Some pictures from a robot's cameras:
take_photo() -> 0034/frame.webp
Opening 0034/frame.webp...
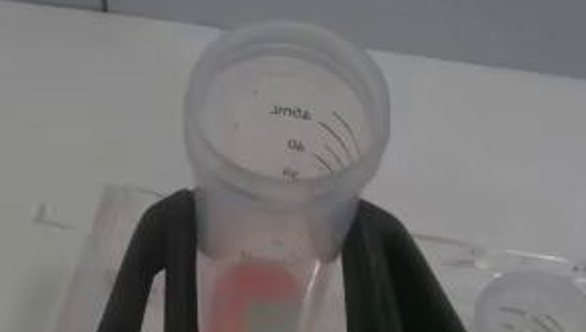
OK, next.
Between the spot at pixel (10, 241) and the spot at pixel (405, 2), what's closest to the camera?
spot at pixel (10, 241)
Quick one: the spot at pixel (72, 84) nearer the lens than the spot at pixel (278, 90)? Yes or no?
no
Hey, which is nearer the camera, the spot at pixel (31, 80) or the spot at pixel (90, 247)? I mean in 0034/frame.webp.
spot at pixel (90, 247)
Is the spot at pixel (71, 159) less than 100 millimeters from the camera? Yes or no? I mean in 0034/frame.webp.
no
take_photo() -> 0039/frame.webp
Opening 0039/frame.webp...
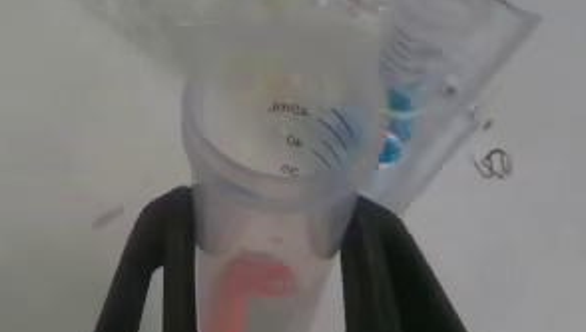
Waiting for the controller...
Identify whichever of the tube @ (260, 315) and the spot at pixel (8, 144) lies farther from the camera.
spot at pixel (8, 144)
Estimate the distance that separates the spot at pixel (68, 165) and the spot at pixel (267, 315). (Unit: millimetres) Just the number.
207
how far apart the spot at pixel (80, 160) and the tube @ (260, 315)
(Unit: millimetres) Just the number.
205
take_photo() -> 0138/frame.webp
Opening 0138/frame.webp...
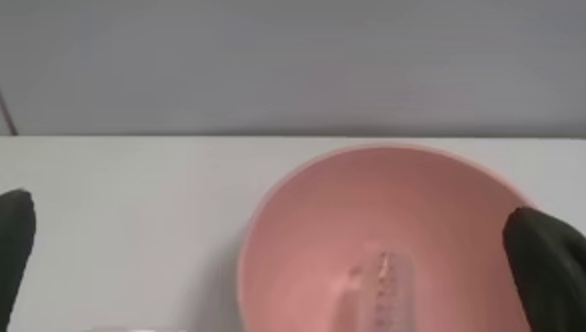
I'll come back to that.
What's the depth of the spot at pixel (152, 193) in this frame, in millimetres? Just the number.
384
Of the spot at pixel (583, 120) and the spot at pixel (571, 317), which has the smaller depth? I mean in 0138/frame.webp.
spot at pixel (571, 317)
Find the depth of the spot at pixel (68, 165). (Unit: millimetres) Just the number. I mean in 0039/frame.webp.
303
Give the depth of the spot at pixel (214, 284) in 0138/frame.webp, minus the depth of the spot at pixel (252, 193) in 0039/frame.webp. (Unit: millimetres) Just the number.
254
